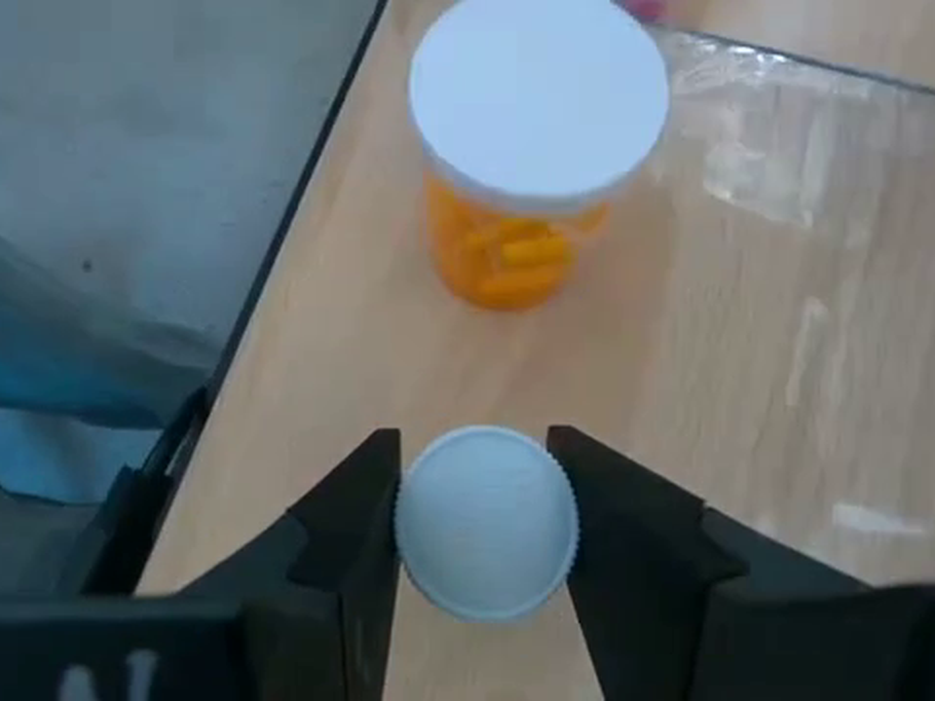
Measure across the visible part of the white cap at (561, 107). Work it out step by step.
True size ≈ 4.4 cm
Edge pixels: (410, 107), (667, 107)
Size in pixels = 667 - 410 = 257 px
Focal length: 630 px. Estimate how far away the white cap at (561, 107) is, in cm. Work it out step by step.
Distance from the camera = focal length * true size / size in pixels = 630 * 4.4 / 257 = 10.8 cm
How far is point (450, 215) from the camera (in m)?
0.130
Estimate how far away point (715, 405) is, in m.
0.160
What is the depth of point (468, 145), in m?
0.107
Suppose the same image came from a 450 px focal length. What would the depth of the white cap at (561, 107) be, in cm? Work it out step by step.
Distance from the camera = focal length * true size / size in pixels = 450 * 4.4 / 257 = 7.7 cm
